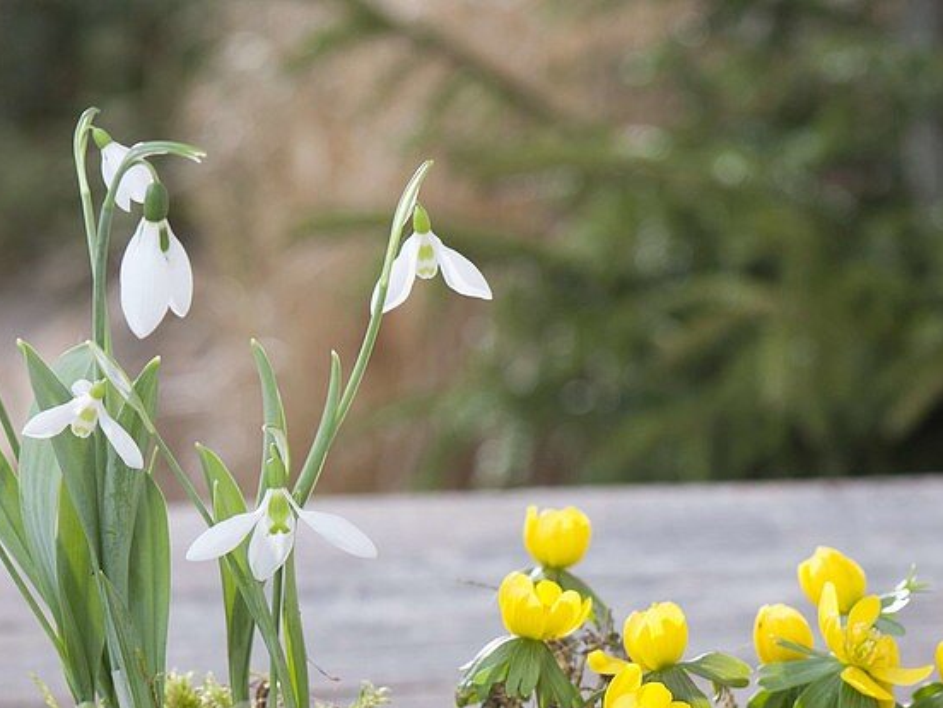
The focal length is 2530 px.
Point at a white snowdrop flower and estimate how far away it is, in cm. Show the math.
Position in the image: (275, 534)
Edge pixels: (192, 541), (373, 541)
Size in pixels = 373 - 192 = 181 px
True size ~ 4.5 cm
Depth = focal length * true size / size in pixels = 2530 * 4.5 / 181 = 62.9 cm
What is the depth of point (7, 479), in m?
0.701
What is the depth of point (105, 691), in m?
0.721
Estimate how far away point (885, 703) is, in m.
0.701
